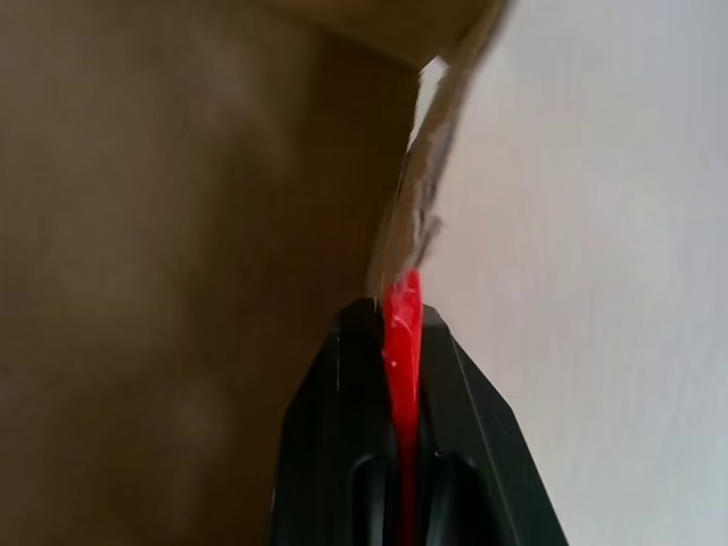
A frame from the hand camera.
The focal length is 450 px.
Q1. Find the distance between the spot at (408, 425) and the spot at (306, 108). Measure in centimetres. Use a full sentence.
A1. From the spot at (408, 425) to the spot at (306, 108) it is 8.5 cm.

Q2. delta depth the spot at (224, 174) vs the spot at (180, 433)? Measure in centimetres. Use a full sentence.
A2. The additional distance from the camera to the spot at (224, 174), beyond the spot at (180, 433), is 2.0 cm.

Q3. Depth to the spot at (148, 182), please. Measure in centimetres. Use a full sentence.
A3. The camera is separated from the spot at (148, 182) by 10.7 cm.

Q4. What distance separates the spot at (306, 108) from the camera? Measure in centimetres. Use a full sentence.
A4. Looking through the camera, the spot at (306, 108) is about 11.6 cm away.

Q5. Which is the far one, the spot at (269, 30) or the spot at (408, 425)? Use a full sentence.
A5. Measured from the camera, the farther of the spot at (269, 30) and the spot at (408, 425) is the spot at (269, 30).

Q6. Could you estimate how far the spot at (373, 332) is from the camera? Measure in centimetres. Use a full sentence.
A6. The photo places the spot at (373, 332) at a depth of 7.2 cm.

